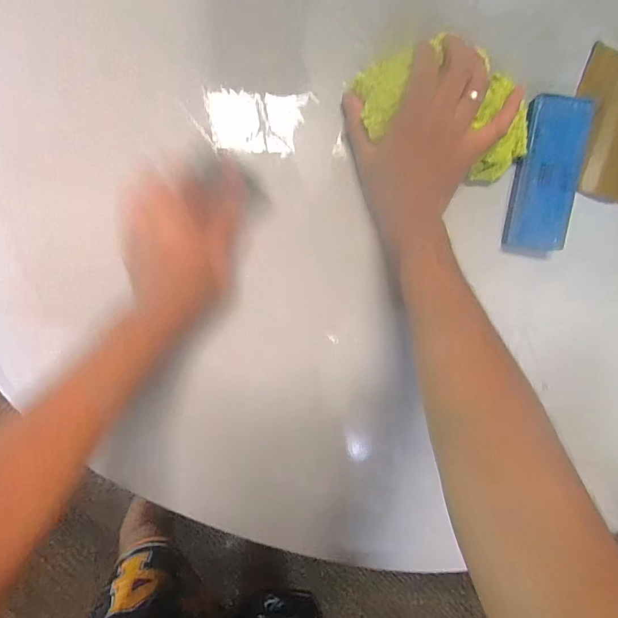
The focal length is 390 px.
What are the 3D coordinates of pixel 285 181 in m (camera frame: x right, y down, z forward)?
(-0.024, -0.126, 0.389)

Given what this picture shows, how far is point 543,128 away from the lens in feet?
1.245

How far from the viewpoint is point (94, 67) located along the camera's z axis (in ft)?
1.208

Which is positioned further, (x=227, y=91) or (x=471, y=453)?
(x=227, y=91)

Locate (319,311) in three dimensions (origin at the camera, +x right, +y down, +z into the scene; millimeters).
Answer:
(11, 3, 412)

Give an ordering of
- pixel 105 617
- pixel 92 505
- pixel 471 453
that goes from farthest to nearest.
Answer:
pixel 92 505 → pixel 105 617 → pixel 471 453

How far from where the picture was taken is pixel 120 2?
1.193ft

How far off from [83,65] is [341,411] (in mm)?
432

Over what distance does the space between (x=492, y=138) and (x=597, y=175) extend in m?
0.151

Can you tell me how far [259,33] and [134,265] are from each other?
243 millimetres

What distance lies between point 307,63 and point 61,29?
23.1 cm

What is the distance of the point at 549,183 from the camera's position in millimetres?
383

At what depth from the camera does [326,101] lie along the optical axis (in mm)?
380

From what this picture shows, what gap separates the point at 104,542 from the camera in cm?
111.7

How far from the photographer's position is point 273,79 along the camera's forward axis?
374 mm

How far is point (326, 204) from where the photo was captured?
39.2 centimetres

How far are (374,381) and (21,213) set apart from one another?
0.397m

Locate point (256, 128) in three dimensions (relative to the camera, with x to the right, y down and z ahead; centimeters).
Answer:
(-5.0, -17.2, 37.8)

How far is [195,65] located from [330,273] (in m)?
0.232

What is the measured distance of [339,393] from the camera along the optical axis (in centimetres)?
42.9

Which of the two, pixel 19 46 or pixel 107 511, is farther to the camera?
pixel 107 511

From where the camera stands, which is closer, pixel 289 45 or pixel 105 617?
pixel 289 45

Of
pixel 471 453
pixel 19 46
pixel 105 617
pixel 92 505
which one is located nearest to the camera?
pixel 471 453
